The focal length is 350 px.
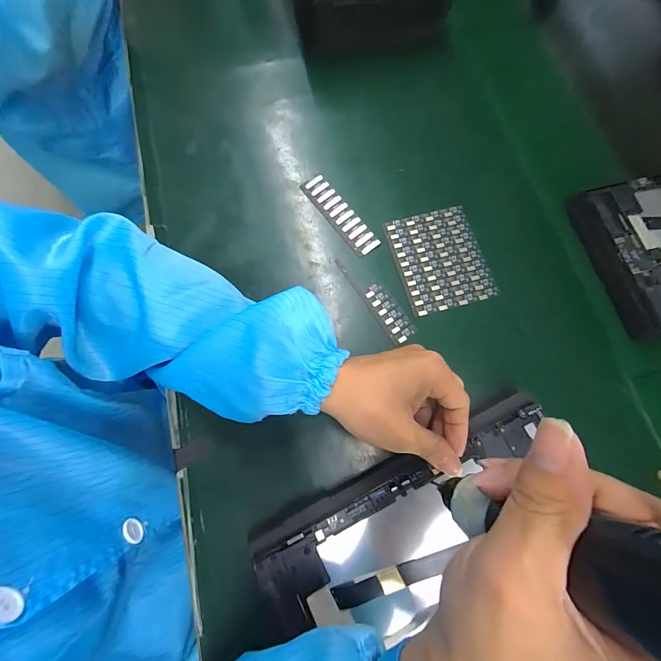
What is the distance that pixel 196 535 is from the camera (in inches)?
10.48

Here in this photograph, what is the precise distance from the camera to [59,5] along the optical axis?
0.328m

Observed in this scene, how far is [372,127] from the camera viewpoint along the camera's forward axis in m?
0.362

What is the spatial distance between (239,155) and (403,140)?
171 mm

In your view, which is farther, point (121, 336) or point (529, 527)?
point (121, 336)

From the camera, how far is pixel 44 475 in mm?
224

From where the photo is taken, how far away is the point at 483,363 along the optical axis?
31.3cm

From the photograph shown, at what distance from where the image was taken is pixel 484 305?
326 mm

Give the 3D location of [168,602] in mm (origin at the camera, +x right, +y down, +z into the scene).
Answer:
(-137, 230, 291)

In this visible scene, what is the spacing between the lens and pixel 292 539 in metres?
0.241

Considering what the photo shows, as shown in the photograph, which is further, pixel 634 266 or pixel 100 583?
pixel 634 266

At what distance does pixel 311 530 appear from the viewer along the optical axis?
0.243 m

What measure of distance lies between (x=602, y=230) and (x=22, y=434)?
47.9 centimetres

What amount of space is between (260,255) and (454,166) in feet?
0.741

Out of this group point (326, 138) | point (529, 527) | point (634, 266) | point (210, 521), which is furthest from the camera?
point (326, 138)

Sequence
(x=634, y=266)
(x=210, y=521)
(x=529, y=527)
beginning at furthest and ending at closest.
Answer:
(x=634, y=266) > (x=210, y=521) > (x=529, y=527)

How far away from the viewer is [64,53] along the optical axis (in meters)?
0.350

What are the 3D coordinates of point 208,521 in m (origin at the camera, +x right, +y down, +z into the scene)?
(-0.094, 0.148, 0.267)

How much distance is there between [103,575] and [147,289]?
0.199 m

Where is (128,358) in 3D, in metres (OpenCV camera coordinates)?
(-0.154, 0.021, 0.264)

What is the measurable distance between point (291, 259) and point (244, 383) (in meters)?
0.149

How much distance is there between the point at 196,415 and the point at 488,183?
369mm
